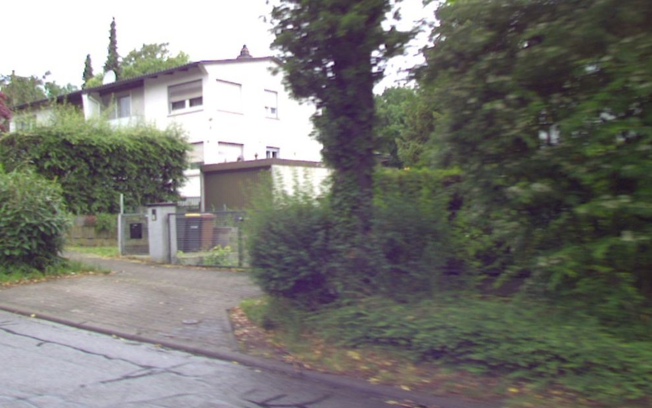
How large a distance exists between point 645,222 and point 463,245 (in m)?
1.83

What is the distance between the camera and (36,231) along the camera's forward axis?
1140 cm

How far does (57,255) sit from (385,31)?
26.1ft

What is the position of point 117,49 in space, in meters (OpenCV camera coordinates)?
(-18.04, -12.99, 54.55)

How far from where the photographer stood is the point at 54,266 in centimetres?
1171

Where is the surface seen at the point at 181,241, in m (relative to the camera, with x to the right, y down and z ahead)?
(-2.94, 0.74, 13.12)

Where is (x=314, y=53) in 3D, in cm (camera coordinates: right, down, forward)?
(-13, -154, 685)

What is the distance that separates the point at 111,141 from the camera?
1774cm

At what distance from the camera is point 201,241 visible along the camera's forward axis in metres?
15.8

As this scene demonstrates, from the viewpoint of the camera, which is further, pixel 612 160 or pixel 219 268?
pixel 219 268

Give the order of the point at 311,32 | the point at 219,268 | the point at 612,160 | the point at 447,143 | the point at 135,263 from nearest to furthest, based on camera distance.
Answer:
the point at 612,160 < the point at 311,32 < the point at 447,143 < the point at 219,268 < the point at 135,263

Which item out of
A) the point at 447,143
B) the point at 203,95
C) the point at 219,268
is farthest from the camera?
the point at 203,95

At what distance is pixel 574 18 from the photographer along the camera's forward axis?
531 cm

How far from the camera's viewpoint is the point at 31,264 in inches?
445

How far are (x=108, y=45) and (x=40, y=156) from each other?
4141 cm

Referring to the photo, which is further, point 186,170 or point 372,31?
point 186,170

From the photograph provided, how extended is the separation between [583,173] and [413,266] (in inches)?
82.9

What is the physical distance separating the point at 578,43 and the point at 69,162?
14647 millimetres

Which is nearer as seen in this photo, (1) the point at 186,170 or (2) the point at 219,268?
(2) the point at 219,268

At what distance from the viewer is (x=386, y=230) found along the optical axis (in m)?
7.08

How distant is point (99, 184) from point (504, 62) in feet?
47.6

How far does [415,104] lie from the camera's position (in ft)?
25.7

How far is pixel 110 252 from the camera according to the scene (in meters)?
16.3
